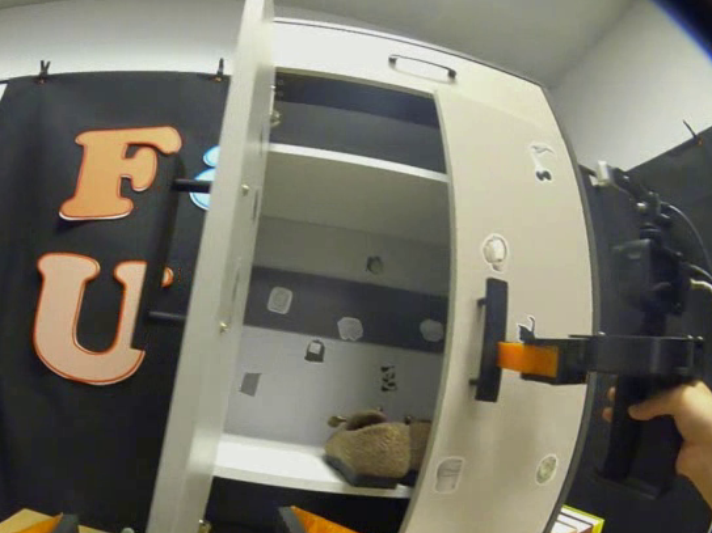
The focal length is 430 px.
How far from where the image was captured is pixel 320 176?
1.968 feet

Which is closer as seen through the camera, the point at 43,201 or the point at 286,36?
the point at 286,36

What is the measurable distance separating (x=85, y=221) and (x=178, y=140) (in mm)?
347

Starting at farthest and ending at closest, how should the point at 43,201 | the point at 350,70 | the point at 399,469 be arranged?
the point at 43,201 → the point at 350,70 → the point at 399,469

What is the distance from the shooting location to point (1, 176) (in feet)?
2.611

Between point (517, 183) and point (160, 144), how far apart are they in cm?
85.3

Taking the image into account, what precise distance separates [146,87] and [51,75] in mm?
356

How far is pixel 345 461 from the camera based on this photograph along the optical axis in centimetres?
48.4

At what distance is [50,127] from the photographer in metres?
0.913

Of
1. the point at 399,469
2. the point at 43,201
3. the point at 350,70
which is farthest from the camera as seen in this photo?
the point at 43,201

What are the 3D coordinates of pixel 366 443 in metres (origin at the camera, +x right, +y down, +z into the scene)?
(0.026, 0.229, 0.459)

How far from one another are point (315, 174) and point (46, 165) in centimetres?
80.1

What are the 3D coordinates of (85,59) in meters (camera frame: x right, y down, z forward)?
(-0.804, -0.872, 1.080)

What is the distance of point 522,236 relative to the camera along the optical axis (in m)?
0.575

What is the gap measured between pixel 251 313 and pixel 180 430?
545 millimetres

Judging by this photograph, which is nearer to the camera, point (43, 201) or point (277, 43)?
point (277, 43)

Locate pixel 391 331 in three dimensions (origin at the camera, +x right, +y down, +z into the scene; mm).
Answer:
(70, 134, 784)

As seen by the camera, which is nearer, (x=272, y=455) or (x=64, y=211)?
(x=272, y=455)

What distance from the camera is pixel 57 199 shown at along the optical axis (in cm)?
85.3

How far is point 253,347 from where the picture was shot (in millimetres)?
711

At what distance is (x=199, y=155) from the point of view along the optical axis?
0.992 m

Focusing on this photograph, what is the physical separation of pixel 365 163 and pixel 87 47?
1.285 m

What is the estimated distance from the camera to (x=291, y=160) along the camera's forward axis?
0.558m
